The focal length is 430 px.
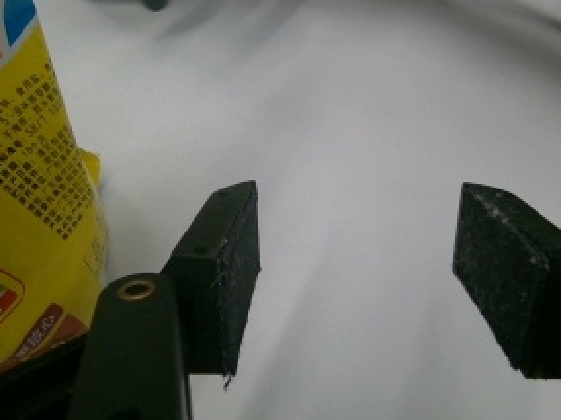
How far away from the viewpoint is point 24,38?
0.102 metres

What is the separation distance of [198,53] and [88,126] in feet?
0.250

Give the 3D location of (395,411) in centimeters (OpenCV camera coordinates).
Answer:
(4.7, 8.2, 16.8)

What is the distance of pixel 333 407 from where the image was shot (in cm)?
16.6

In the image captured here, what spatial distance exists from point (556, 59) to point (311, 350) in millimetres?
289

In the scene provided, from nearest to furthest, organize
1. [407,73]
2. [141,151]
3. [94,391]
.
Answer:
[94,391] < [141,151] < [407,73]

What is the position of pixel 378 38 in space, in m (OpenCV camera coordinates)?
(0.066, -0.116, 0.281)

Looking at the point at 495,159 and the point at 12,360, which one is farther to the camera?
the point at 495,159

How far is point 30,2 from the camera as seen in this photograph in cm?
10.1

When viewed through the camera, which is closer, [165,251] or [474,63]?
[165,251]

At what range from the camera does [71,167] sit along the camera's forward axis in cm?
12.2

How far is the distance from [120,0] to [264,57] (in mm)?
93

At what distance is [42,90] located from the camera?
108 millimetres

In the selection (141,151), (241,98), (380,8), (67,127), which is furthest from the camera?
(380,8)

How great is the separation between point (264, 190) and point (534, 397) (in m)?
0.155

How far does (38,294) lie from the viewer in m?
0.121

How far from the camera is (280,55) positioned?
25.9cm

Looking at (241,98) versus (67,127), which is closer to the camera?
(67,127)

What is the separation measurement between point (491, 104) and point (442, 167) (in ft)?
0.233

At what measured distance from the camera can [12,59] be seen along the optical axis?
0.330ft

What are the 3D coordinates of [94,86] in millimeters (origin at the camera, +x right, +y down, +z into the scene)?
(-95, -63, 226)

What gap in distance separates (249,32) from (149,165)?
0.114 m

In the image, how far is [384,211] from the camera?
8.45 inches
